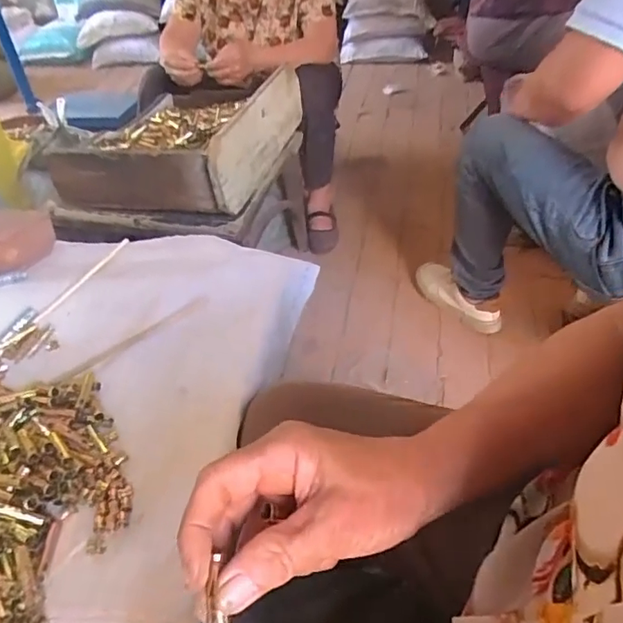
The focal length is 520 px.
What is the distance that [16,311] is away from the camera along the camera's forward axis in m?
0.582

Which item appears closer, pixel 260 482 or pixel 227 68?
pixel 260 482

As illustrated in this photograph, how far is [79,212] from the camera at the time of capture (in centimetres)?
102.7

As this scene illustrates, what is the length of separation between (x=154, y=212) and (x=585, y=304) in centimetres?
97.7

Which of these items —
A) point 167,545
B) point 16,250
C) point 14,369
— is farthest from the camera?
point 16,250

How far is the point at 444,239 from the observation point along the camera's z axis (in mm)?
1497

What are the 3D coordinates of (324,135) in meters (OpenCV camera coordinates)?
(0.036, -0.472, 1.400)

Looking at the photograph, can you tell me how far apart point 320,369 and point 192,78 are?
76.0cm

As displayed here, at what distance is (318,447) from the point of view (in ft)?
0.843

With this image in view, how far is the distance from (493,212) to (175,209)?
2.087ft

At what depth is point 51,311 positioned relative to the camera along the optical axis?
0.562 metres

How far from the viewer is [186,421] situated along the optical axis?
45.0cm

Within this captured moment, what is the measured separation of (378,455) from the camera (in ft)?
0.877

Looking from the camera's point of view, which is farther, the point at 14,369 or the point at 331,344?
the point at 331,344

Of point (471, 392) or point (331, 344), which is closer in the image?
point (471, 392)

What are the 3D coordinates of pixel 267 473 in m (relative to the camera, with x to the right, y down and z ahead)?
(-0.021, 0.077, 0.249)

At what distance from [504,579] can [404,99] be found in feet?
7.768

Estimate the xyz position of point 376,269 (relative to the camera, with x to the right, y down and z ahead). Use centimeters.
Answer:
(18.6, -11.9, 148.2)

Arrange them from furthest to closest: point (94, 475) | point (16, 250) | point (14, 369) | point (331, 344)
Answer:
point (331, 344)
point (16, 250)
point (14, 369)
point (94, 475)

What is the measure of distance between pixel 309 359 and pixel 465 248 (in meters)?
0.465

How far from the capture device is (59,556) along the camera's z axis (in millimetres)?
373

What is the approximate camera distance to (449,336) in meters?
1.246

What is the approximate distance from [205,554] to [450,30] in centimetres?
266.9
